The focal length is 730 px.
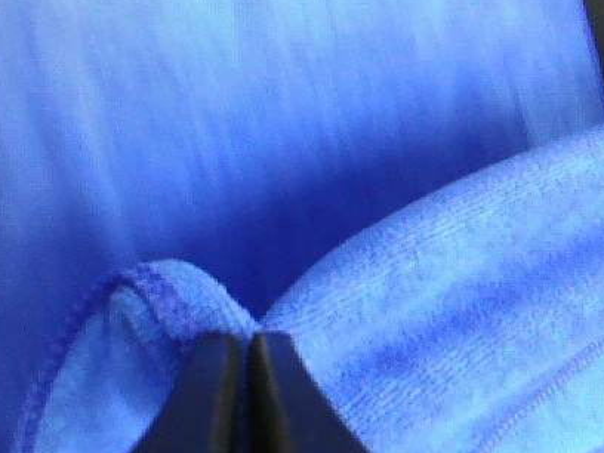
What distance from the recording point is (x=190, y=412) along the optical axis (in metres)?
0.09

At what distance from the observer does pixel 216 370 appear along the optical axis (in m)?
0.10

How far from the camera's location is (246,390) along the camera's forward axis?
104 millimetres

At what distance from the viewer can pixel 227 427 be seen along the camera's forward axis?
9.0 centimetres

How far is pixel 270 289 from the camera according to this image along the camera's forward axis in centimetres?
24.2

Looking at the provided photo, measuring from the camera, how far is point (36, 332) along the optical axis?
20.1 cm

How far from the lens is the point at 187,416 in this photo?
0.09m
